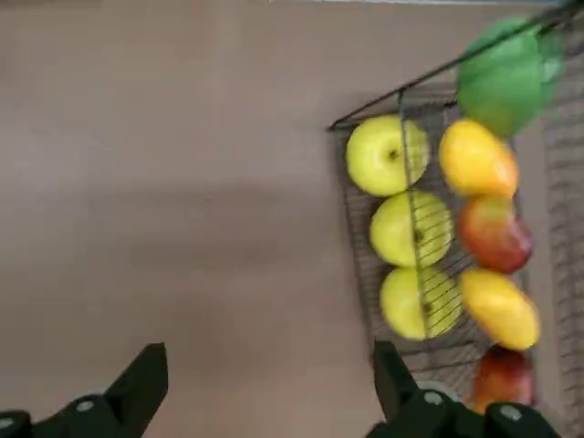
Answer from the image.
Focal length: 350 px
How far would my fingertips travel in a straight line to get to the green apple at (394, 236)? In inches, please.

14.4

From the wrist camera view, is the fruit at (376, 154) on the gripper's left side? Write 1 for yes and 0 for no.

0

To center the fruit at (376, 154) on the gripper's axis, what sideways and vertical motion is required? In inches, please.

right 4.6 and up 4.1

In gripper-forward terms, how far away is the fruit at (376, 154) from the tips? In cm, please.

32.5

